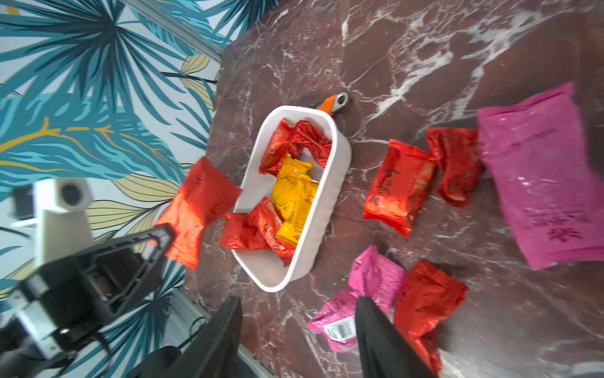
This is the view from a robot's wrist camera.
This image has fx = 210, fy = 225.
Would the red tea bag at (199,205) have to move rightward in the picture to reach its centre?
yes
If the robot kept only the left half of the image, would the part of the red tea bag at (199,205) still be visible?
yes
